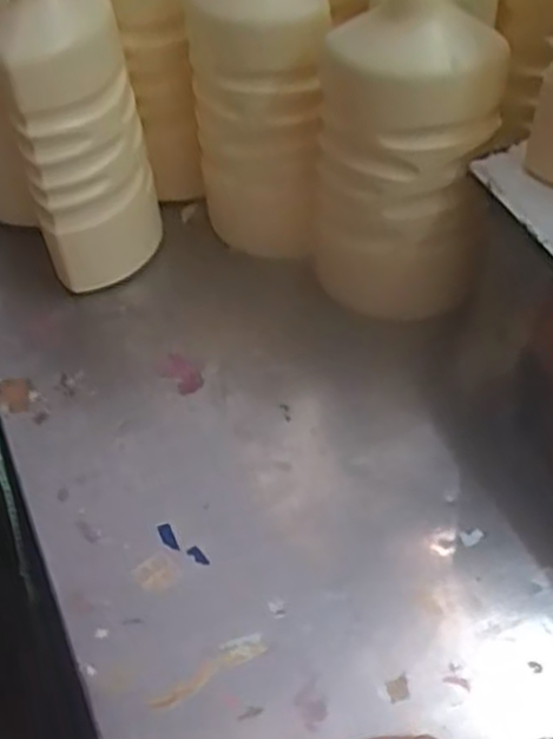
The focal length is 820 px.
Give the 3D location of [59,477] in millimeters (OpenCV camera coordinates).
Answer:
(-131, 67, 491)

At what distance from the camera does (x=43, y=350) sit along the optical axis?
559mm

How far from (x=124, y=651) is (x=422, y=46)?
34.9cm

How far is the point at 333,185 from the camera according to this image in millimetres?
533

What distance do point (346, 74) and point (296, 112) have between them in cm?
6.2

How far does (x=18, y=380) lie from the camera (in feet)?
1.759

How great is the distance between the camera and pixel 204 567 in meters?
0.447

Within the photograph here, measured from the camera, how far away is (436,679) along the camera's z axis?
15.70 inches

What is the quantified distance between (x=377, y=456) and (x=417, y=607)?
0.105m

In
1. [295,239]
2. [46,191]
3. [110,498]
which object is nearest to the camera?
[110,498]

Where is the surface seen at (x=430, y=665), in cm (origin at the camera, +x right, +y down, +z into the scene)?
(7.8, 15.0, 40.4)

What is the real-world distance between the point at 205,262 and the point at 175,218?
49 mm

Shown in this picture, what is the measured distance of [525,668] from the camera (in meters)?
0.401

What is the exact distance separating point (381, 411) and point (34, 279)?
0.895 ft

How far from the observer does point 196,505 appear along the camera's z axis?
474 mm

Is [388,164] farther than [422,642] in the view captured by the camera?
Yes

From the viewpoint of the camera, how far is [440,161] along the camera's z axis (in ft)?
1.594

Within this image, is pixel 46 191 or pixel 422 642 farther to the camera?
pixel 46 191

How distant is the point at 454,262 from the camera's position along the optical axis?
0.537 m

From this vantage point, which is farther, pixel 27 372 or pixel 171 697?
pixel 27 372

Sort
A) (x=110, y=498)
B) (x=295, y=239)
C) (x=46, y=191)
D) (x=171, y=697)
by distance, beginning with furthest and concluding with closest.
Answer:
(x=295, y=239), (x=46, y=191), (x=110, y=498), (x=171, y=697)

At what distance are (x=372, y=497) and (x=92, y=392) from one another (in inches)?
7.71

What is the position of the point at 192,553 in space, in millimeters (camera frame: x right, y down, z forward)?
(-47, 104, 453)
